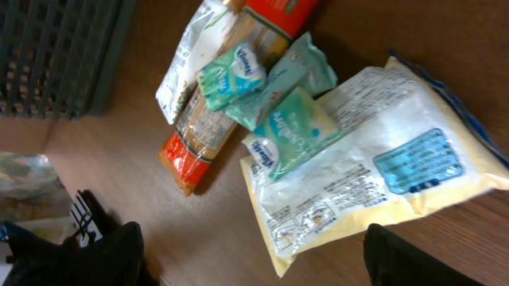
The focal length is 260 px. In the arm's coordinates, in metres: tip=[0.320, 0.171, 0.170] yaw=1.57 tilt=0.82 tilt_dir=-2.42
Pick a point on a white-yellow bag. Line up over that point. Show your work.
White-yellow bag: pixel (416, 160)
Where the gripper would land: (354, 207)
Offset right in the image: about 0.047 m
Offset up in the image: about 0.037 m
Image right, in the arm's axes = (cos(yaw), sin(yaw)) = (cos(1.57), sin(1.57)) = (0.001, 1.000)
Image up, in the arm's axes = (-sin(yaw), cos(yaw)) = (-1.000, 0.001)
Move = offset right * image right + offset up * image up = 0.047 * (0.001, 1.000) + 0.037 * (-1.000, 0.001) = (-0.037, 0.047) m
Target = tip + move = (0.320, 0.171) + (-0.037, 0.047) = (0.283, 0.218) m
Length of the move = sqrt((-0.037)^2 + 0.047^2) = 0.060 m
Lined up to begin with (within 0.02 m)? 0.060 >= 0.02, so no
